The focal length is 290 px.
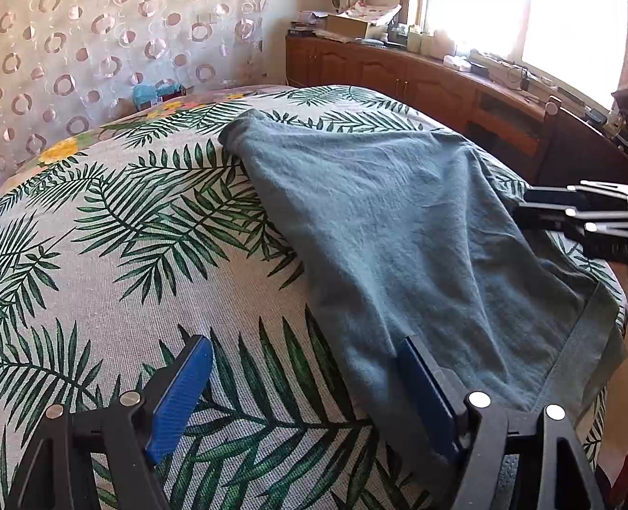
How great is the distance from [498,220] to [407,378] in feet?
0.43

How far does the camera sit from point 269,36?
1553mm

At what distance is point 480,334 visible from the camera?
0.371 feet

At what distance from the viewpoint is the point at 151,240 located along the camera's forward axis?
0.15m

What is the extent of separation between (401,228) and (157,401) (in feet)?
0.47

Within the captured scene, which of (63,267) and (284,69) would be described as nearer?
(63,267)

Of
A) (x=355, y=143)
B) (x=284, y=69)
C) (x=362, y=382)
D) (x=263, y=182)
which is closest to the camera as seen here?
(x=362, y=382)

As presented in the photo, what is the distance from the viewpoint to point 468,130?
1.04m

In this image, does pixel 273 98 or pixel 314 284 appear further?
pixel 273 98

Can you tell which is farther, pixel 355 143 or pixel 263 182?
pixel 355 143

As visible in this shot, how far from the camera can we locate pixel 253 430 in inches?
3.62

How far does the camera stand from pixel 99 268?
0.446ft

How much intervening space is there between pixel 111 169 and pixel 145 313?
169 mm

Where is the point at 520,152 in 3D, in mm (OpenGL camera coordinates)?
(815, 409, -883)

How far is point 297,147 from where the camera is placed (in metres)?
0.19

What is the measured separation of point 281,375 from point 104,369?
0.08 meters

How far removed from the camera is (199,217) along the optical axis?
0.17 meters

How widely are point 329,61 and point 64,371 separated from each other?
183.3 cm

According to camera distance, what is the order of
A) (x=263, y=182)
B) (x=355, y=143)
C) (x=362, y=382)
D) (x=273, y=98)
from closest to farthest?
(x=362, y=382)
(x=263, y=182)
(x=355, y=143)
(x=273, y=98)

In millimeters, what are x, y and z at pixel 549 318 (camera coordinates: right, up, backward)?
(132, -34, -120)

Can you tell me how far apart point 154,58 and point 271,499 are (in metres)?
2.00

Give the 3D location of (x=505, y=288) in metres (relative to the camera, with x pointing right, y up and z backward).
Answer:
(0.106, -0.017, -0.135)

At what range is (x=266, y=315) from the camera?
126 mm
